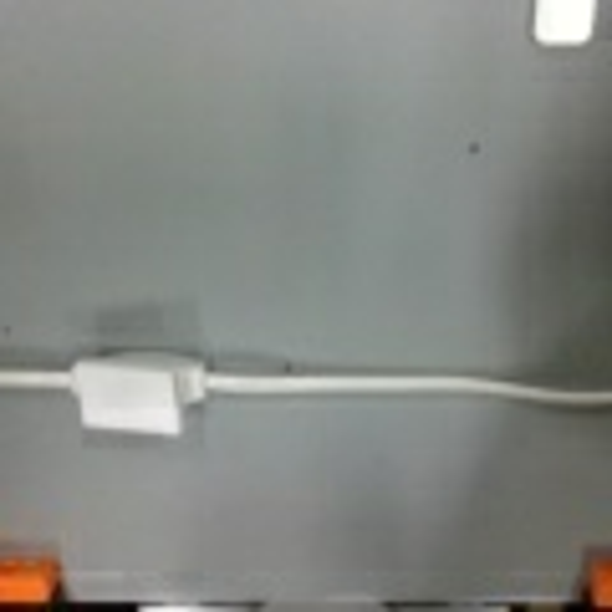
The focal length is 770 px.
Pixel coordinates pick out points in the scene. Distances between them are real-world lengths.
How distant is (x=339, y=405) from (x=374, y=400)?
0.017 m

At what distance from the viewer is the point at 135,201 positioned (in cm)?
32.4

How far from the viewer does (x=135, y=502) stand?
0.375 meters

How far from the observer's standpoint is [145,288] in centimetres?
33.6

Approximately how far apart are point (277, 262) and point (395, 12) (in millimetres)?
109

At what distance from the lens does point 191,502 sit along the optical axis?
0.376 meters

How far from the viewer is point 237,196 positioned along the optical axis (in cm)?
32.2

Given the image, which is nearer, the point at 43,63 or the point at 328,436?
the point at 43,63

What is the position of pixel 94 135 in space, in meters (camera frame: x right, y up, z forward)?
(-0.095, 0.079, 0.314)

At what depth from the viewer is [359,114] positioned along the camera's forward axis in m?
0.310

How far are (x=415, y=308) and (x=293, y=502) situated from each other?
0.115 metres

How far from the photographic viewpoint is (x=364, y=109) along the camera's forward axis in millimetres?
309

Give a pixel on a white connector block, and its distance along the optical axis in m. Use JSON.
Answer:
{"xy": [130, 390], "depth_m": 0.324}

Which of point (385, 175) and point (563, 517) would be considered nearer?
point (385, 175)

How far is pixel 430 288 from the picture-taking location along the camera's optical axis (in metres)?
0.335

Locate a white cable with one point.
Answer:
(385, 385)

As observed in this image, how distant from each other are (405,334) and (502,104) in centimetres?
10.3

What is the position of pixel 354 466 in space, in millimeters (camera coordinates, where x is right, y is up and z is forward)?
(11, -65, 368)
